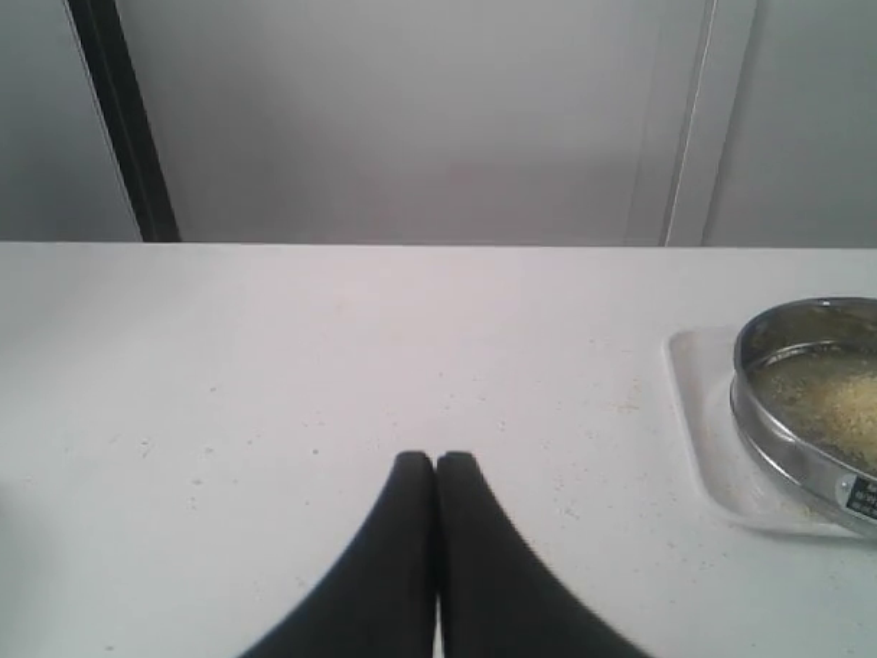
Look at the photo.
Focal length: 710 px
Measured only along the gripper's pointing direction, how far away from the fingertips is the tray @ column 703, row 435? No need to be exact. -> 33 cm
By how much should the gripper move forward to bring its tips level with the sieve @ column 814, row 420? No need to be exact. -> 32 cm
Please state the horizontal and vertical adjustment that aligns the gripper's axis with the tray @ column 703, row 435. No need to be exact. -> 19 cm right, 18 cm down
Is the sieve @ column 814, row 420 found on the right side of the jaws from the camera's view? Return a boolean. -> true
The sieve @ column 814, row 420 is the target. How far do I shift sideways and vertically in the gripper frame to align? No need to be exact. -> 26 cm right, 16 cm down
